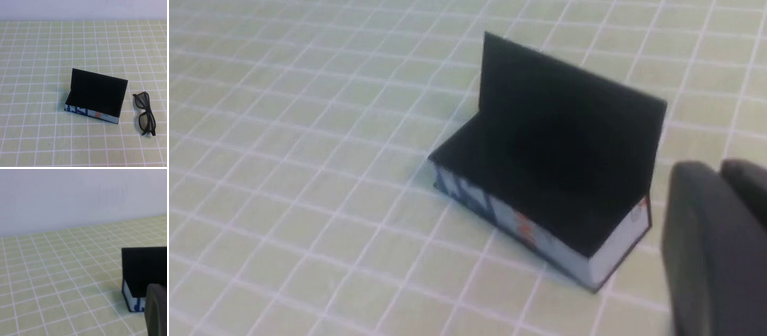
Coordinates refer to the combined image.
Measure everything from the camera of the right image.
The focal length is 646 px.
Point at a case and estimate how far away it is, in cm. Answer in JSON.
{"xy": [559, 165], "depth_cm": 48.3}
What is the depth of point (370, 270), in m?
0.500
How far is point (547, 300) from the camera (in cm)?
44.7
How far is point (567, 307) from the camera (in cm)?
44.0
